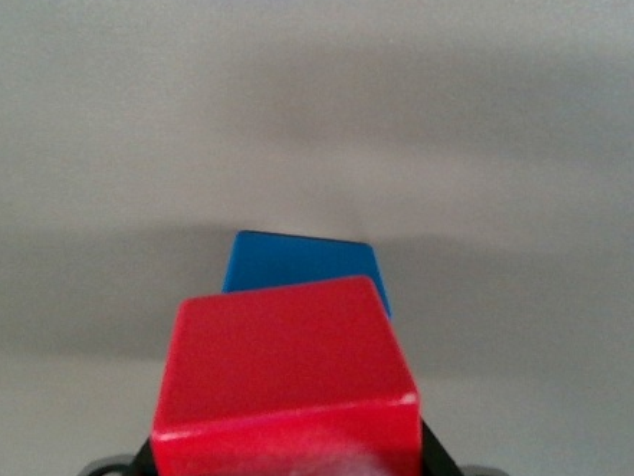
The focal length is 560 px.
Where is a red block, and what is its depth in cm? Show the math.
Pixel: (286, 427)
Edges: (154, 423), (420, 423)
Apparent size = 420 - 154 = 266 px
Actual size ≈ 5.2 cm
Depth = focal length × actual size / apparent size = 560 × 5.2 / 266 = 10.9 cm
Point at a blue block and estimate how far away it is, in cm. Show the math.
Pixel: (268, 261)
Edges: (230, 258), (381, 280)
Apparent size = √((381 - 230)² + (280 - 258)²) = 153 px
Actual size ≈ 5.2 cm
Depth = focal length × actual size / apparent size = 560 × 5.2 / 153 = 19.0 cm
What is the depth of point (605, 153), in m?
0.198
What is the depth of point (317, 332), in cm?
13.1
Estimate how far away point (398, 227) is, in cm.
20.4
